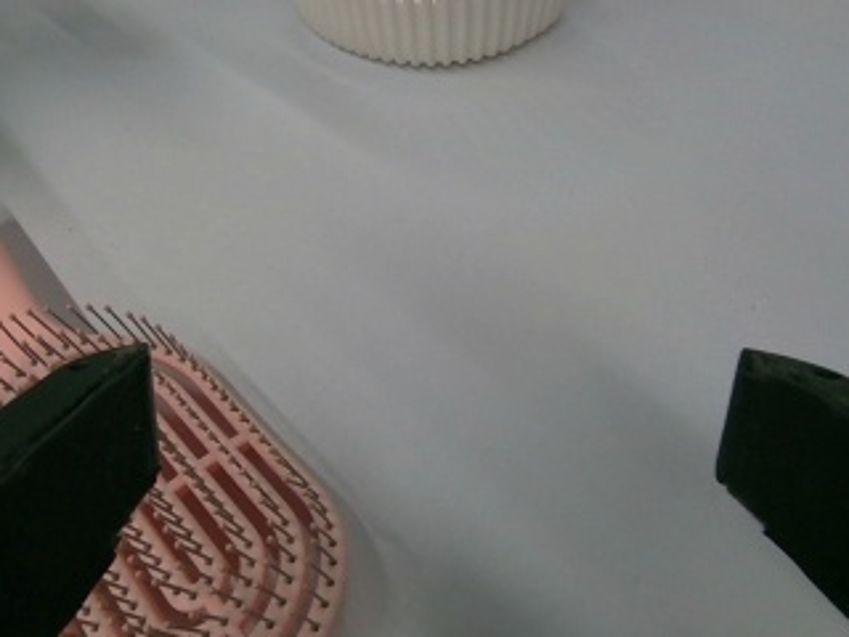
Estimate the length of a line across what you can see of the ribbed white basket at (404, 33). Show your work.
Physical size ≈ 10.4 cm
Edges: (319, 33), (539, 33)
Size in the image = 539 - 319 = 220 px
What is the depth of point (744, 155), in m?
0.21
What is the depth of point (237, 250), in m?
0.21
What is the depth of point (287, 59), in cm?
28.3
